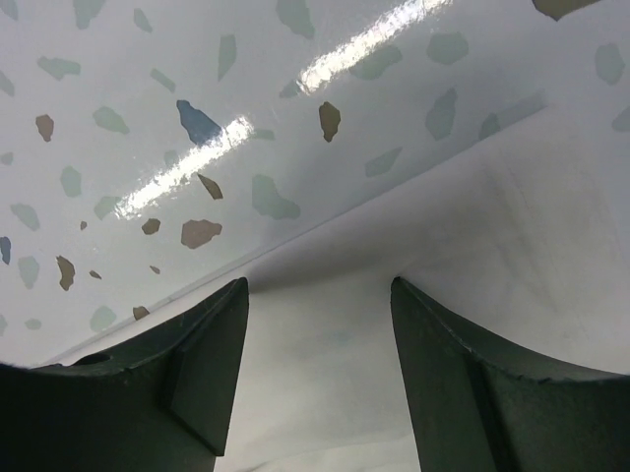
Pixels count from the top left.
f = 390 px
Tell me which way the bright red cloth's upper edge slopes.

The cloth is white rather than red, and its upper edge rises toward the right.

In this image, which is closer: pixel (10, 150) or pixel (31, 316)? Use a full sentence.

In the comparison between pixel (10, 150) and pixel (31, 316), the closer to the camera is pixel (10, 150).

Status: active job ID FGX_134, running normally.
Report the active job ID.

FGX_134

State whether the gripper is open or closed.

It is open.

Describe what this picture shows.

Two dark gripper fingers are positioned over a white cloth lying on a shiny, light surface with green, brown and blue speckles.

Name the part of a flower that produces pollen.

The anther

